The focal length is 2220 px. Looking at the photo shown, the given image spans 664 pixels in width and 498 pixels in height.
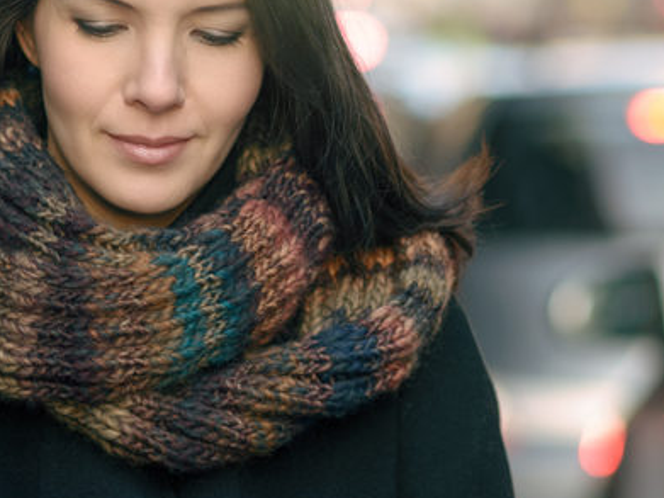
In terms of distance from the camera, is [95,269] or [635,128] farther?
[635,128]

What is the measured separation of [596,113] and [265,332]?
16.2ft

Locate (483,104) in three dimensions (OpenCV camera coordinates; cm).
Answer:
(51, -49, 750)

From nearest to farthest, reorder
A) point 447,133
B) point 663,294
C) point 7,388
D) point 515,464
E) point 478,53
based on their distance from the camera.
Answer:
point 7,388
point 663,294
point 515,464
point 447,133
point 478,53

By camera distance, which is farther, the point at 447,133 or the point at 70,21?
the point at 447,133

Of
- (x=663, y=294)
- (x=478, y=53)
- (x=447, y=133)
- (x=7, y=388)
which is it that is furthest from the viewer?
(x=478, y=53)

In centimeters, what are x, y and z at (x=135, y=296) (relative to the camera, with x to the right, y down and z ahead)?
(-22, 5, 242)

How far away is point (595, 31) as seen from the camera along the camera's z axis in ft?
134

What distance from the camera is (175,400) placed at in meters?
2.40

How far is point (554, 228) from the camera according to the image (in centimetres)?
720

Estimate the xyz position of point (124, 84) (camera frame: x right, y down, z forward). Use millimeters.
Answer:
(-224, -178, 2402)

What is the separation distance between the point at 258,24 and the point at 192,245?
0.26 metres

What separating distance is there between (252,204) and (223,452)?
30cm

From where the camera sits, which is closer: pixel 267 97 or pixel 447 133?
pixel 267 97

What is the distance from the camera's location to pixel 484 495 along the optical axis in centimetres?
252

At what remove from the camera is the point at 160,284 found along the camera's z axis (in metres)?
2.43

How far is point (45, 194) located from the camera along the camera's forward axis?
2413 millimetres

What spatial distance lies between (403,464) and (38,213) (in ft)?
1.64

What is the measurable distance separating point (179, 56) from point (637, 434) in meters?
2.91

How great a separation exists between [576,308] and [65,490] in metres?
3.95

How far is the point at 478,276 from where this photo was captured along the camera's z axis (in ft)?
23.0

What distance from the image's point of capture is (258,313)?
8.07 ft

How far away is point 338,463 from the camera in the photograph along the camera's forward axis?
248 cm
